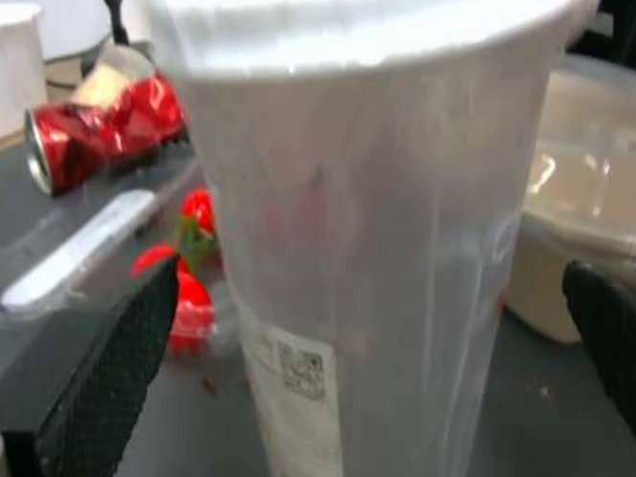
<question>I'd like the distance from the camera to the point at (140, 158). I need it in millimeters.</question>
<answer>430 mm.</answer>
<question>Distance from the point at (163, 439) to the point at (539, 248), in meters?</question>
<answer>Around 0.189 m.</answer>
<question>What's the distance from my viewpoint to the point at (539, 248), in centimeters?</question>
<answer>About 20.8 cm from the camera.</answer>
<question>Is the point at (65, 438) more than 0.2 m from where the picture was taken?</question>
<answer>nope</answer>
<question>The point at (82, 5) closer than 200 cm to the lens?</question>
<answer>yep</answer>
